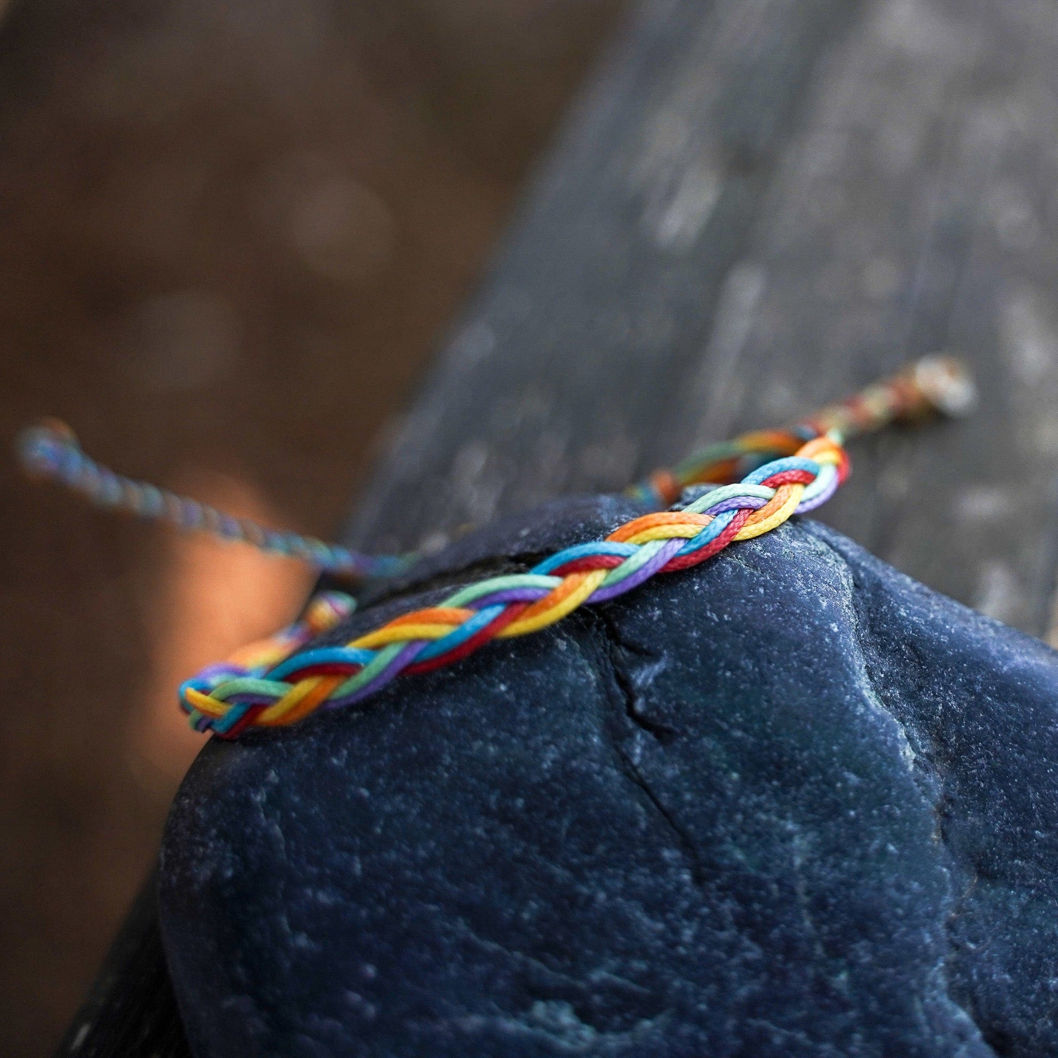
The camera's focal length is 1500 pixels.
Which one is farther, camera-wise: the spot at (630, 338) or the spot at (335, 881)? Between the spot at (630, 338) and the spot at (335, 881), the greater distance from the camera belongs to the spot at (630, 338).
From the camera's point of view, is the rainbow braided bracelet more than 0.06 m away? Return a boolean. True
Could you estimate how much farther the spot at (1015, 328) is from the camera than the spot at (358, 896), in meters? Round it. Relative to the camera, the spot at (1015, 328) is deeper than the spot at (358, 896) by 0.06 m.
